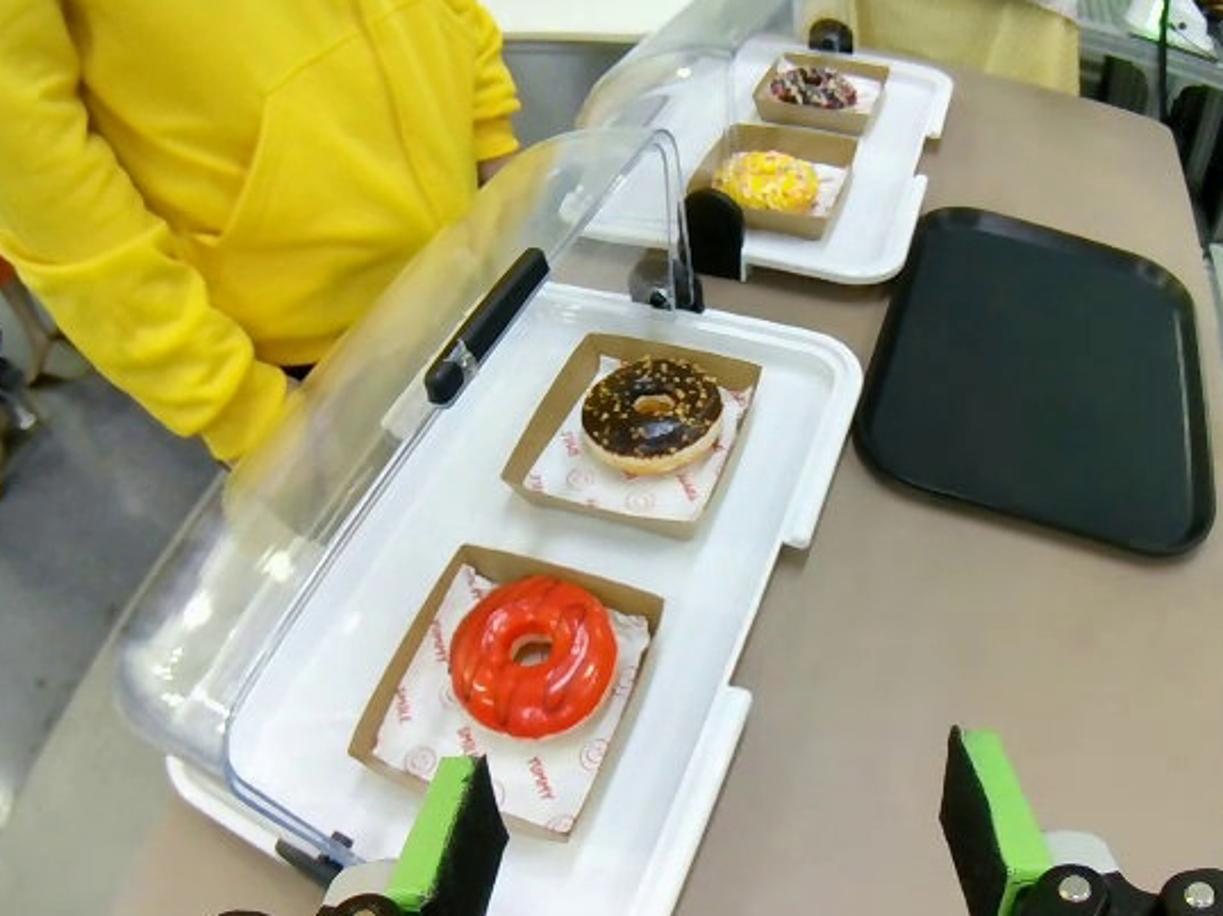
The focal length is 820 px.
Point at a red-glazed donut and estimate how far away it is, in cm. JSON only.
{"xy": [523, 701], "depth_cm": 41.3}
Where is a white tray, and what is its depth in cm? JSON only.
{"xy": [578, 905], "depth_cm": 38.1}
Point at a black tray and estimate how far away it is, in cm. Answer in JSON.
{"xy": [1033, 387], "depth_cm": 56.2}
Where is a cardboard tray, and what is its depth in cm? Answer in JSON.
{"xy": [735, 376], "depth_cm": 55.7}
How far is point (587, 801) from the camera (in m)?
0.41
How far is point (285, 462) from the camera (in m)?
0.34
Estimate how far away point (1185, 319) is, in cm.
60.1
